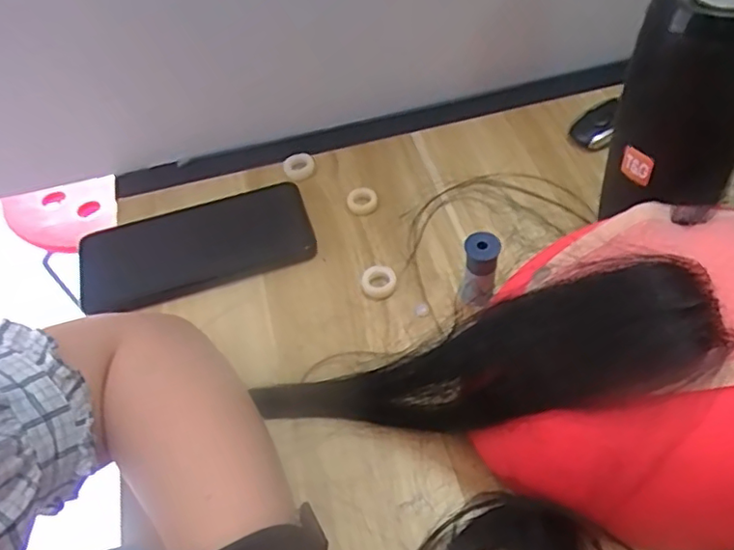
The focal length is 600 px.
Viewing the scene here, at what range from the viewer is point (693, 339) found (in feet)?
0.732

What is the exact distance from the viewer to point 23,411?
25.8 cm

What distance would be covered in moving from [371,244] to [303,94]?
0.126 m

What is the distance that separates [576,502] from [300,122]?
0.358 metres

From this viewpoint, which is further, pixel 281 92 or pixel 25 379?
pixel 281 92

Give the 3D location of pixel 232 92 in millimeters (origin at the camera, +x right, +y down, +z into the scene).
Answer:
(-90, -123, 414)

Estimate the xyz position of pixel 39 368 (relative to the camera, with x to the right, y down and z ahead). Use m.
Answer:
(-0.146, 0.042, 0.276)

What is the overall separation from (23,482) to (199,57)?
0.235m

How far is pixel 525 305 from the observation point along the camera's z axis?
269 mm

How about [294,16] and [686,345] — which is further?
[294,16]

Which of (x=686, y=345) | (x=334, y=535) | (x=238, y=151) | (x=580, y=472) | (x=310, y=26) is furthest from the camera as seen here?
(x=238, y=151)

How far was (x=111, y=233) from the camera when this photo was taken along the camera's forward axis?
0.451 m

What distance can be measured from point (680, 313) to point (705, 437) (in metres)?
0.052

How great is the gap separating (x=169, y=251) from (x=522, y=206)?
0.267m

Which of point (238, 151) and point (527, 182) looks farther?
point (238, 151)

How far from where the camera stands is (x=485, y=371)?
27.8cm

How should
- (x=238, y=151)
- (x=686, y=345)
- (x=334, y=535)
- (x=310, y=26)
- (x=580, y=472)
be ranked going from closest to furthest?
(x=686, y=345) → (x=580, y=472) → (x=334, y=535) → (x=310, y=26) → (x=238, y=151)

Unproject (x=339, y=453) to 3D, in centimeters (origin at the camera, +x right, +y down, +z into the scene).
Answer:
(-1.6, 10.2, 34.2)

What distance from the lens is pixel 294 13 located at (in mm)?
339

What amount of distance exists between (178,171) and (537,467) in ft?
1.275

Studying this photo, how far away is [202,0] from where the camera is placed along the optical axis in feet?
0.902

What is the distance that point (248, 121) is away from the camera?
46.5cm

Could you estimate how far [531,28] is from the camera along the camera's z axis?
0.498 metres
